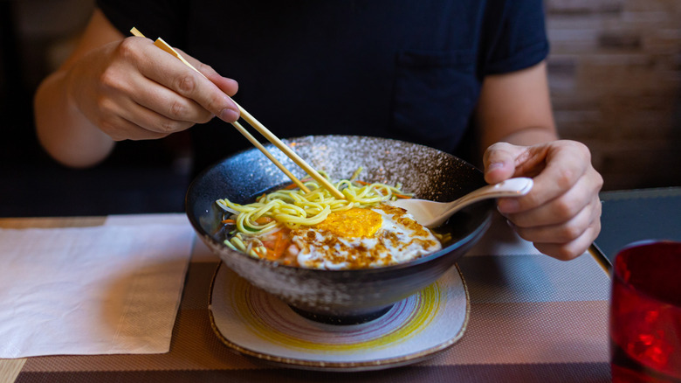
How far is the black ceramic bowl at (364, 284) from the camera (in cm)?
48.5
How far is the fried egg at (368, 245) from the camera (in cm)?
46.1
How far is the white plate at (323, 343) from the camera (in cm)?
43.6
